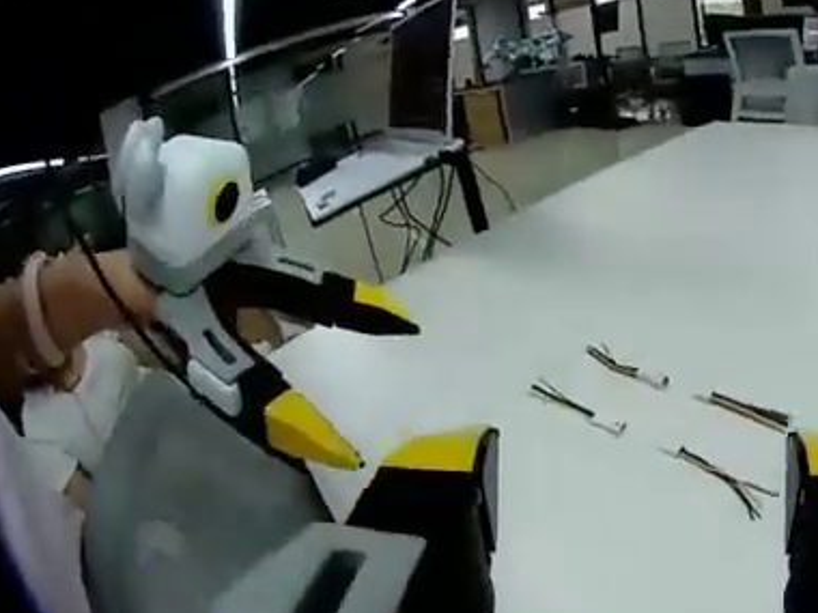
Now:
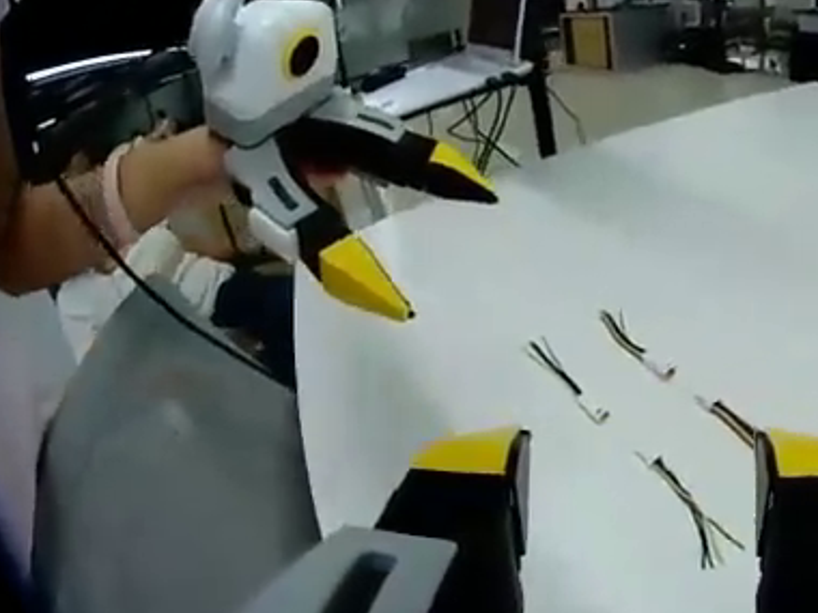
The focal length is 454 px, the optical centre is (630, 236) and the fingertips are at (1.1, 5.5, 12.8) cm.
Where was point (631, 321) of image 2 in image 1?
[614, 348]
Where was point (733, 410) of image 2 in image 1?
[730, 396]
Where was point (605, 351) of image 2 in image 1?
[602, 377]
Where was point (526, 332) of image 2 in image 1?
[526, 378]
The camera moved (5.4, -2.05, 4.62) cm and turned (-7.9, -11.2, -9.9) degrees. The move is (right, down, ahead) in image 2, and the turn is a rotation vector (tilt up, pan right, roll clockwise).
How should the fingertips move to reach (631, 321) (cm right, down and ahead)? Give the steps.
In image 1: (614, 348)
Lens distortion: small
Without the rotation = (614, 348) rotated by (7.9, 11.2, 9.9) degrees = (689, 287)
Disparity in x = 689 - 631 = 58 px
Pixels from centre = 689 - 630 = 59 px
Depth = (focal length × move right - pixels from centre × move ahead) / disparity = (454 × 5.4 - 59 × 4.62) / 58 = (2451.6 - 272.58) / 58 = 2179.02 / 58 = 37.6 cm
Right of the camera ≈ 0.1 cm
Down from the camera ≈ 7.2 cm
Offset = (right, down, depth) - fingertips = (0.1, 7.2, 37.6) - (1.1, 5.5, 12.8) = (-1.0, 1.7, 24.8) cm
Would the fingertips close on that exact spot? no
